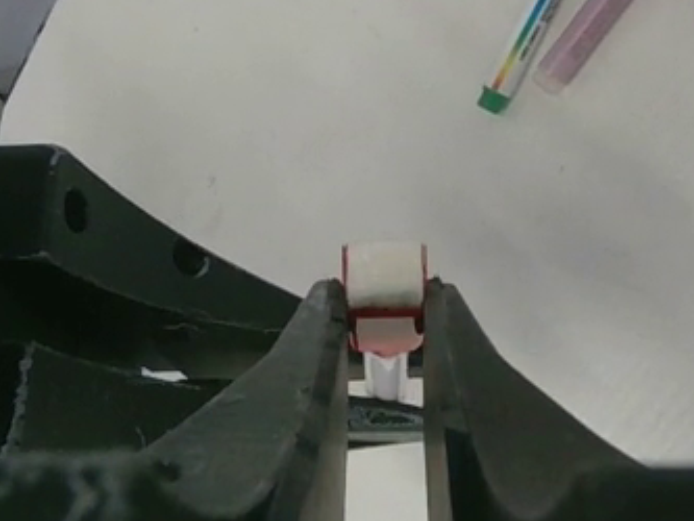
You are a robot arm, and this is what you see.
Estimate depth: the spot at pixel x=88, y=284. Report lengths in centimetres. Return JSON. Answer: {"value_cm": 15.9}
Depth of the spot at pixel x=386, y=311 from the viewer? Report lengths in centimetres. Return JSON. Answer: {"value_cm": 13.6}
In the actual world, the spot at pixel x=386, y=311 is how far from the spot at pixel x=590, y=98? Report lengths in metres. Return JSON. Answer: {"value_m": 0.191}
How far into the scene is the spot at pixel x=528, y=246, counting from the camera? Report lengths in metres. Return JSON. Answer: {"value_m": 0.311}
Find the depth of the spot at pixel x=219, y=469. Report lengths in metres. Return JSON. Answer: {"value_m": 0.076}
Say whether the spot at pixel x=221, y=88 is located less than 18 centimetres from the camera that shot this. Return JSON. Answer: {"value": false}
